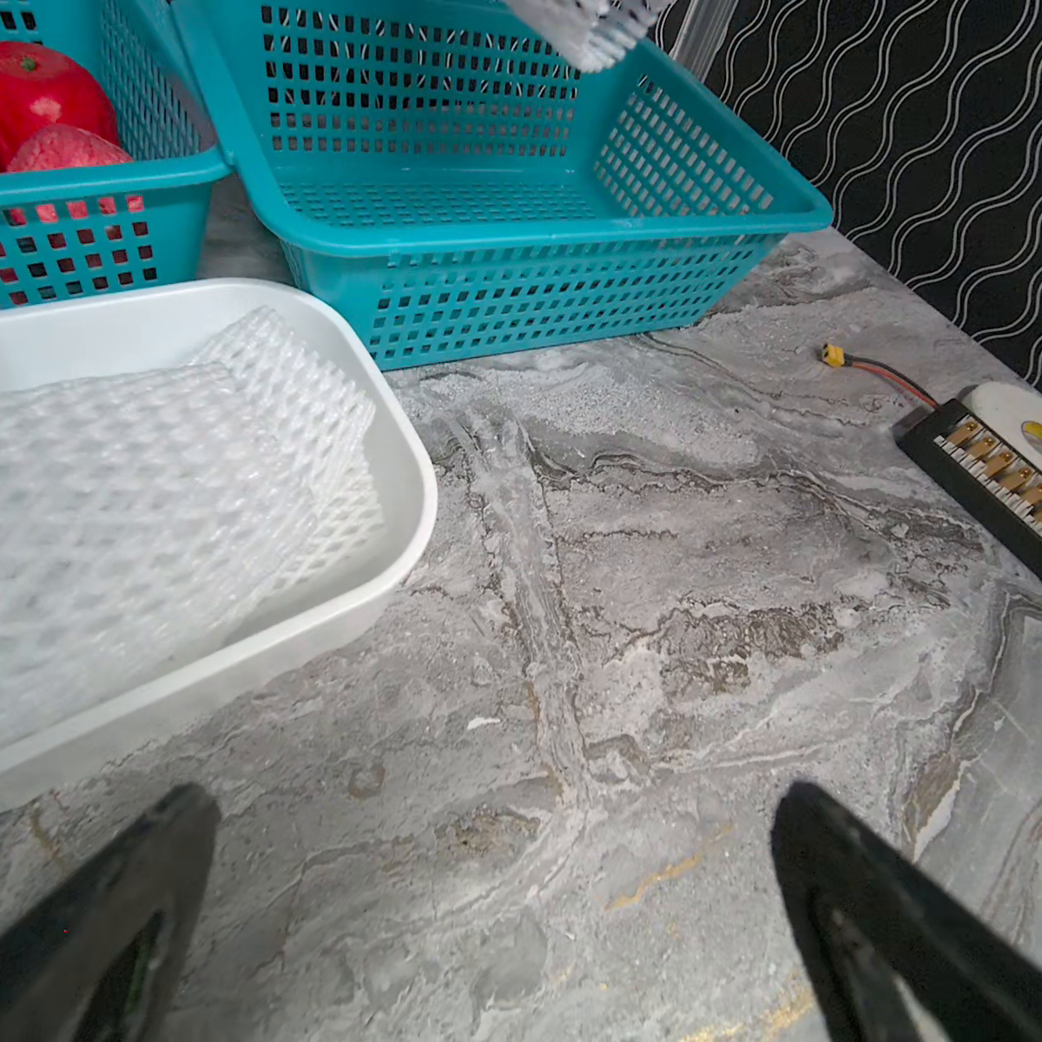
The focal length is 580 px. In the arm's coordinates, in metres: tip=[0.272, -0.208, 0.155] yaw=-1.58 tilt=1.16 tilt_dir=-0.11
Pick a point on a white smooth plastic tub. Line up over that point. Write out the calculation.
White smooth plastic tub: at (401, 542)
Going straight down, the gripper lands at: (403, 915)
Error right in the picture ≈ -0.019 m
Error up in the picture ≈ 0.106 m
Picture right, in the arm's axes = (cos(yaw), sin(yaw)) = (cos(-1.58), sin(-1.58)) = (-0.009, -1.000)
Picture up, in the arm's axes = (-sin(yaw), cos(yaw)) = (1.000, -0.009)
Move = error right * picture right + error up * picture up = -0.019 * (-0.009, -1.000) + 0.106 * (1.000, -0.009) = (0.106, 0.018) m
Goal = tip + move = (0.272, -0.208) + (0.106, 0.018) = (0.378, -0.190) m
Length of the move = sqrt(0.106^2 + 0.018^2) = 0.108 m
Lined up before moving (within 0.02 m)? 0.108 >= 0.02, so no
